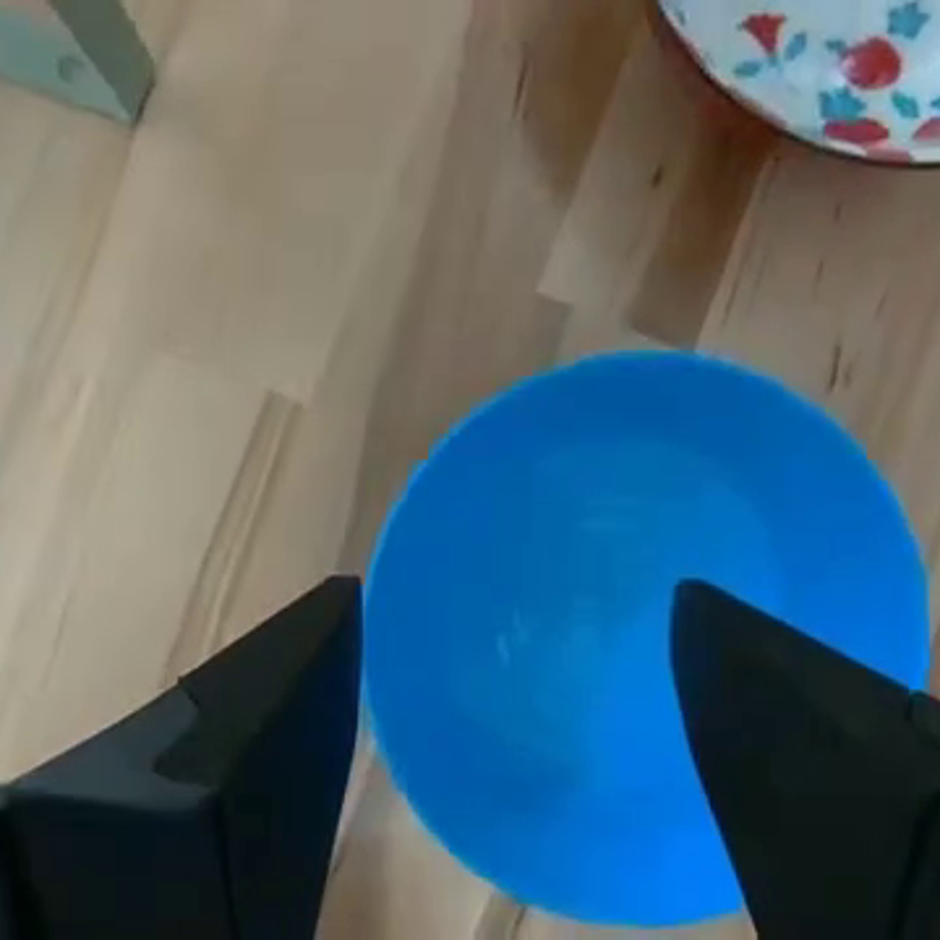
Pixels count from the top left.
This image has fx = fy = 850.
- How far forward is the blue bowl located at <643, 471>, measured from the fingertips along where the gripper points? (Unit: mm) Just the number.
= 100
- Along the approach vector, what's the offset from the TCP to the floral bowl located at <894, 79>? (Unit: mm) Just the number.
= 134
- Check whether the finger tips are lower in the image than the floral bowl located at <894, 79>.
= yes
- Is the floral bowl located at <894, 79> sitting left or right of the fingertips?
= right
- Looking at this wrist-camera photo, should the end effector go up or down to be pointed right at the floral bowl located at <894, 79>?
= up
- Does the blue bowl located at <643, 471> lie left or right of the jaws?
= right
